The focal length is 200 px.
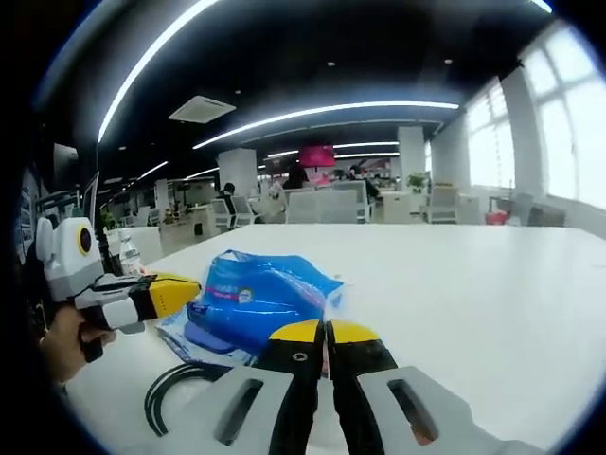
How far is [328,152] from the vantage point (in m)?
3.752

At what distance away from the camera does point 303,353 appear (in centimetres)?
7.1

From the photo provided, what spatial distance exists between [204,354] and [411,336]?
0.292 metres

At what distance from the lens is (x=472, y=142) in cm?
247.0

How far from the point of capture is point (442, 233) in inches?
27.94

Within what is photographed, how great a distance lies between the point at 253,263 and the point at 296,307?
0.063 meters

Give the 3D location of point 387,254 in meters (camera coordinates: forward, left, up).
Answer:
(0.562, -0.199, -0.069)

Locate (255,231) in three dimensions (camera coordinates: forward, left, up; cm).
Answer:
(100.7, 34.0, -0.3)

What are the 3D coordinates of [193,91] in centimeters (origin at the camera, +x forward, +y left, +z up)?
(197.3, 189.2, 208.8)

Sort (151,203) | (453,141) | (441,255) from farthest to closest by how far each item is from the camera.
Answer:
1. (151,203)
2. (453,141)
3. (441,255)

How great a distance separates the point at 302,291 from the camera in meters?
0.140

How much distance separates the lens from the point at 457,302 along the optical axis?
11.18 inches

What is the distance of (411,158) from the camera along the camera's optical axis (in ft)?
13.849

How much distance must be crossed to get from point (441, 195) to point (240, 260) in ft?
9.562

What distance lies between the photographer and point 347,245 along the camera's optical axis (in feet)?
2.196

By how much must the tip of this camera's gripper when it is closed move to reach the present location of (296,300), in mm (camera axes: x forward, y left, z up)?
(11, 28, 5)

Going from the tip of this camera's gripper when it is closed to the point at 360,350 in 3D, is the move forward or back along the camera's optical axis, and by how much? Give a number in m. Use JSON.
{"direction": "back", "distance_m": 0.055}

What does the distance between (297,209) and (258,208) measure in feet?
6.398

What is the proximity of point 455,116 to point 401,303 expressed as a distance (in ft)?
14.346

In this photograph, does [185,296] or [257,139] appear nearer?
[185,296]

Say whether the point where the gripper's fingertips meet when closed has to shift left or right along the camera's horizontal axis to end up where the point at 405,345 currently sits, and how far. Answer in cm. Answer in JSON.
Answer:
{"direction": "right", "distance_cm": 10.5}

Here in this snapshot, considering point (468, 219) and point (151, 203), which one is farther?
point (151, 203)

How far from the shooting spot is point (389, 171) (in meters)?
4.611

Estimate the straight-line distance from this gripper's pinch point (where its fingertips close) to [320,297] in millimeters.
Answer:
16

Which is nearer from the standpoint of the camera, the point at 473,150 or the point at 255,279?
the point at 255,279

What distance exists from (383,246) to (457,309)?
371 millimetres

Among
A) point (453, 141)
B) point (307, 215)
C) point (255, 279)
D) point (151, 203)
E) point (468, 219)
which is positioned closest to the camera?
point (255, 279)
